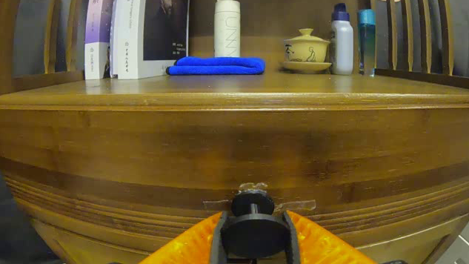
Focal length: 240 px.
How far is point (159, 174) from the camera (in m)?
0.141
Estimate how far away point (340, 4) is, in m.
0.349
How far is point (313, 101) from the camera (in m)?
0.140
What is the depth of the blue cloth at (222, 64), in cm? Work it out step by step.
True size ≈ 13.6 cm
Opposite edges: (170, 66), (264, 64)
Size in pixels = √((264 - 170)² + (66 - 64)²) = 94 px
Distance = focal length × true size / size in pixels = 240 × 13.6 / 94 = 34.7 cm
